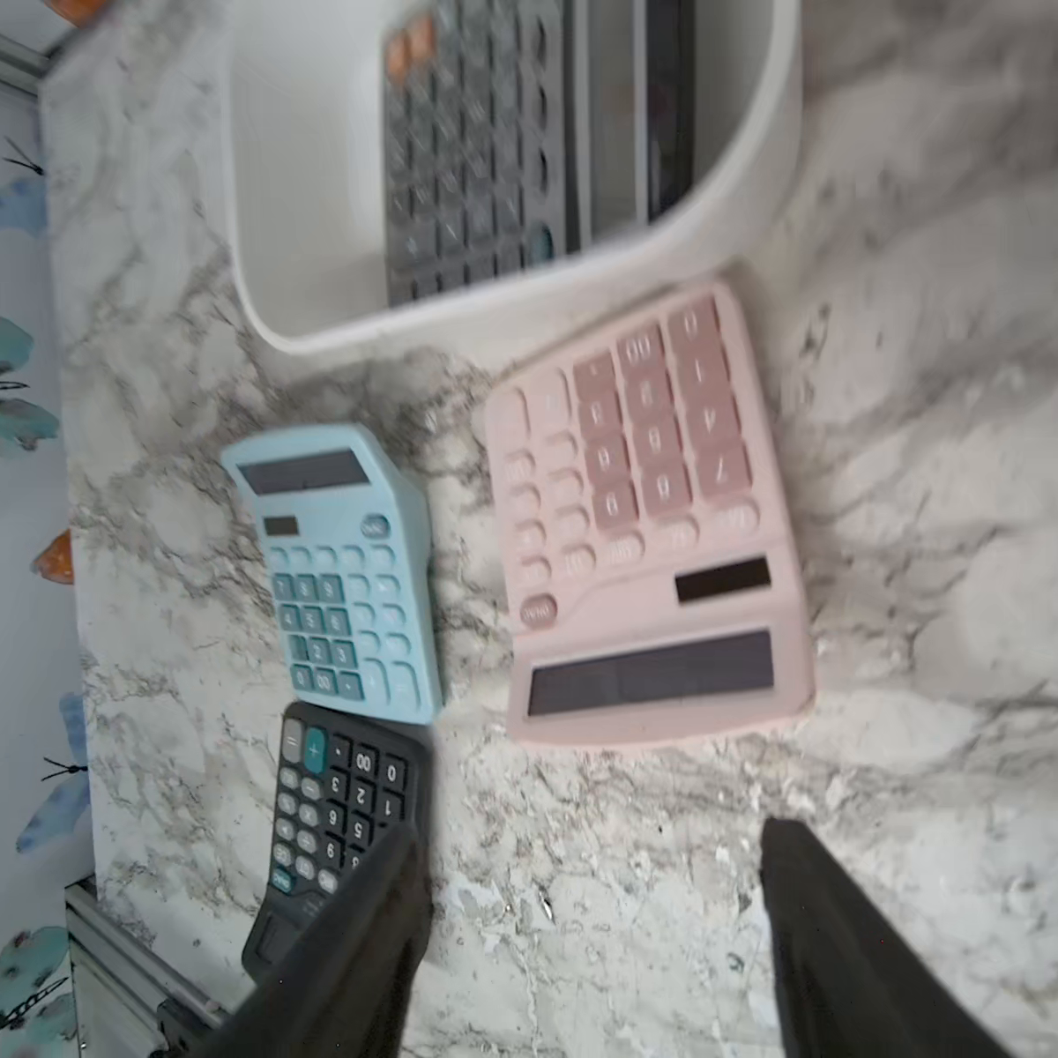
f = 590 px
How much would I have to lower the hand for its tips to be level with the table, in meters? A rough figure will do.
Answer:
0.14 meters
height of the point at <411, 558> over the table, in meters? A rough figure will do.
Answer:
0.02 meters
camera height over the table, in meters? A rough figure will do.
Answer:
0.22 meters
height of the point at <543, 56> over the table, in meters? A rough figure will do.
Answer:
0.02 meters
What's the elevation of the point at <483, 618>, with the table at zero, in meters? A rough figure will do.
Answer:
0.00 meters
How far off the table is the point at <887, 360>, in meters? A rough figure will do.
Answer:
0.00 meters
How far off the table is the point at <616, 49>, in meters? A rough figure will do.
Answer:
0.03 meters
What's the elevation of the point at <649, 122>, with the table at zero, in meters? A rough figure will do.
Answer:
0.04 meters
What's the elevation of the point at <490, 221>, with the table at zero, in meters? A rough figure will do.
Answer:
0.02 meters
